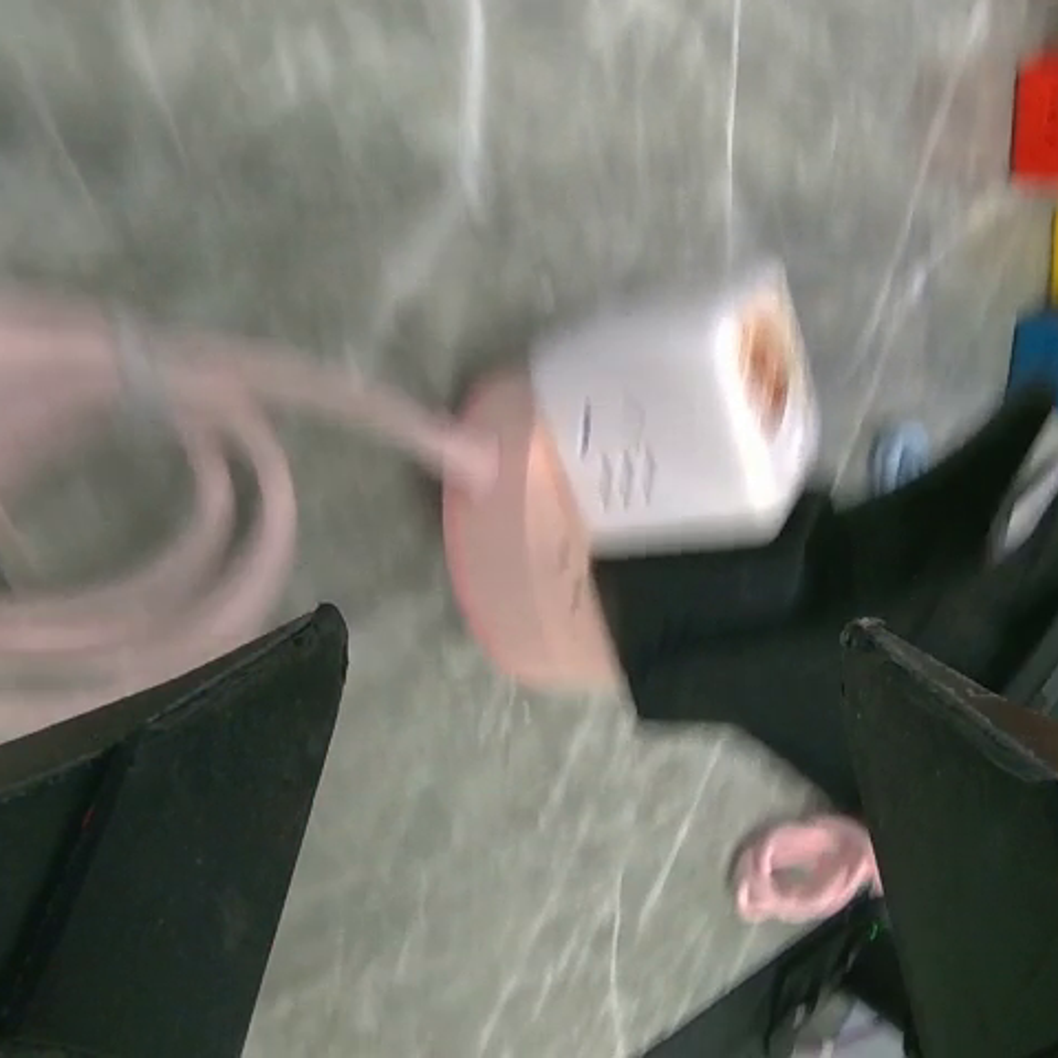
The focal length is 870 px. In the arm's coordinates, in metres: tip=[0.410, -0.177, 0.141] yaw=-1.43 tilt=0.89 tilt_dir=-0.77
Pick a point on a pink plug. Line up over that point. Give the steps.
Pink plug: pixel (508, 552)
Where the gripper would land: (276, 469)
Gap right in the picture: about 0.040 m
Gap up in the picture: about -0.020 m
Picture right, in the arm's axes = (cos(yaw), sin(yaw)) = (cos(-1.43), sin(-1.43)) = (0.140, -0.990)
Picture up, in the arm's axes = (-sin(yaw), cos(yaw)) = (0.990, 0.140)
Move = gap right * picture right + gap up * picture up = 0.040 * (0.140, -0.990) + (-0.020) * (0.990, 0.140) = (-0.014, -0.042) m
New position = tip + move = (0.410, -0.177) + (-0.014, -0.042) = (0.396, -0.219) m
Length of the move = sqrt((-0.014)^2 + (-0.042)^2) = 0.044 m
Lined up before moving (within 0.02 m)? 0.044 >= 0.02, so no
